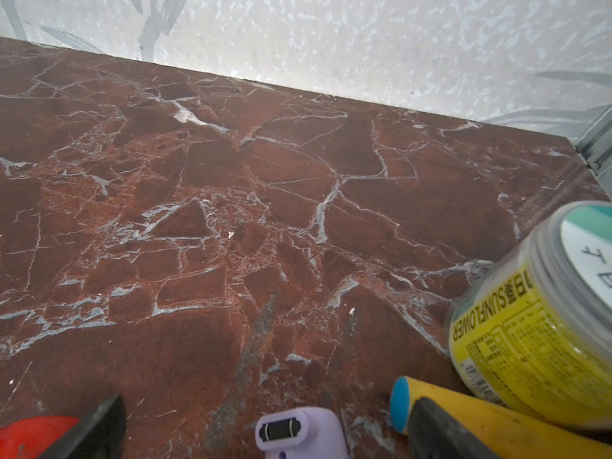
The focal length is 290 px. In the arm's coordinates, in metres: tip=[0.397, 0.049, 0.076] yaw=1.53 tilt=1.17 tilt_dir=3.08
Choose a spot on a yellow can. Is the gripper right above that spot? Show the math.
Yellow can: pixel (564, 326)
Spot straight below the gripper: (260, 433)
Error right in the image ≈ 0.122 m
Error up in the image ≈ 0.031 m
Image right, in the arm's axes = (cos(yaw), sin(yaw)) = (cos(1.53), sin(1.53)) = (0.041, 0.999)
Image up, in the arm's axes = (-sin(yaw), cos(yaw)) = (-0.999, 0.041)
Move = error right × image right + error up × image up = 0.122 × (0.041, 0.999) + 0.031 × (-0.999, 0.041) = (-0.026, 0.123) m
Target = tip + move = (0.397, 0.049) + (-0.026, 0.123) = (0.371, 0.172) m
Length of the move = √((-0.026)² + 0.123²) = 0.126 m
Lined up (within 0.02 m)? 0.126 ≥ 0.02, so no
